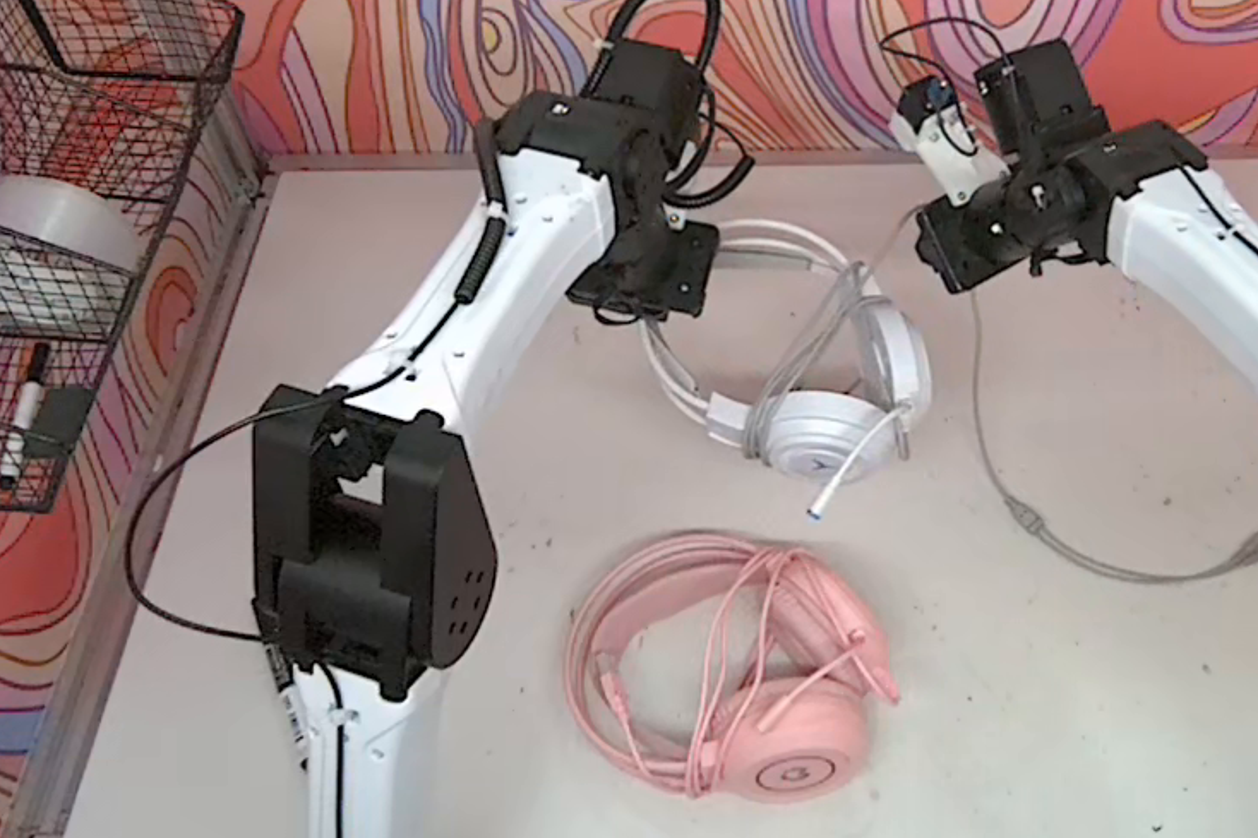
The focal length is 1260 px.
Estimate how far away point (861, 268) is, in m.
0.923
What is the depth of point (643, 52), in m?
0.768
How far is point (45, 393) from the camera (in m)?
0.746
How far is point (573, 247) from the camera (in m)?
0.649
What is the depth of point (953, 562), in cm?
96.1
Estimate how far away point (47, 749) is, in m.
0.910
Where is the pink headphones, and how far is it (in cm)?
(818, 669), 77.6 cm
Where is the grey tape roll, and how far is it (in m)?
(41, 251), 0.712 m
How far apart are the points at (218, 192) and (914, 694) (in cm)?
83.2
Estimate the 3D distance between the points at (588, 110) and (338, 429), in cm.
22.3
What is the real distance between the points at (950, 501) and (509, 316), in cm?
48.2
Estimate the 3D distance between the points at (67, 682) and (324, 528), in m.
0.561
